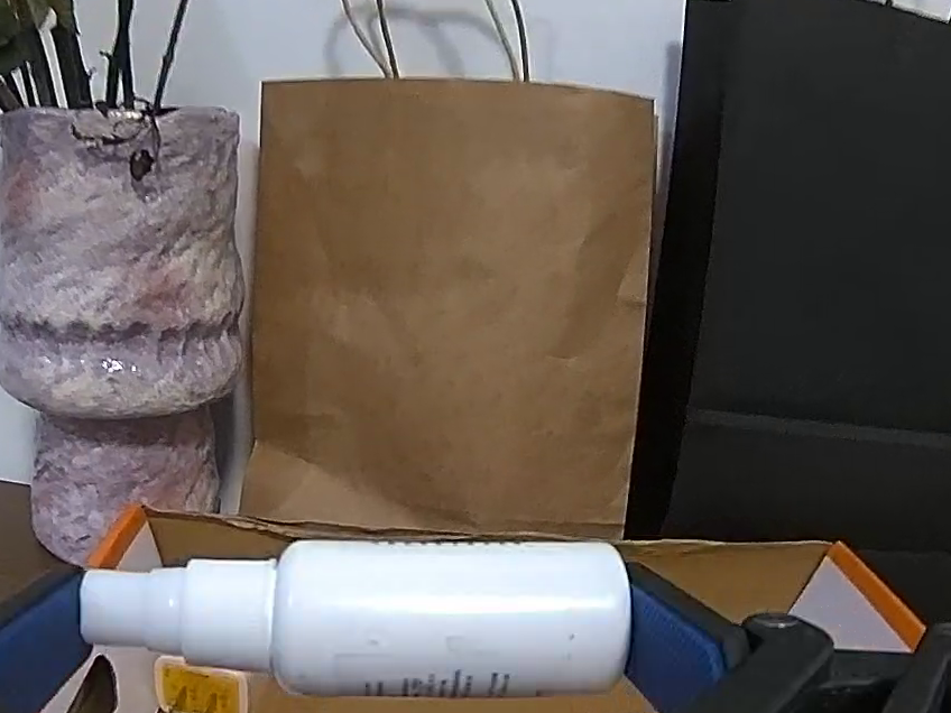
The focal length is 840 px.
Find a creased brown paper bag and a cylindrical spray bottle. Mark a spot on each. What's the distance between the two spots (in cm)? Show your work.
Creased brown paper bag: pixel (448, 305), depth ≈ 40.9 cm
Cylindrical spray bottle: pixel (414, 619), depth ≈ 12.6 cm
Gap across the image ≈ 7.9 cm
Depth gap = 40.9 - 12.6 = 28.3 cm
Straight-line distance = √(gap across the image² + depth gap²) = √(7.9² + 28.3²) = 29.4 cm
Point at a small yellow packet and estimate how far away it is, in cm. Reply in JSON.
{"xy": [203, 694], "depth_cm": 31.0}
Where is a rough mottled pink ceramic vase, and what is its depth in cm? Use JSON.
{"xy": [119, 316], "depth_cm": 37.5}
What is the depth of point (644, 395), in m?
0.43
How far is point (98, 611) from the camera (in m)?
0.14
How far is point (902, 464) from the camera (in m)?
0.34
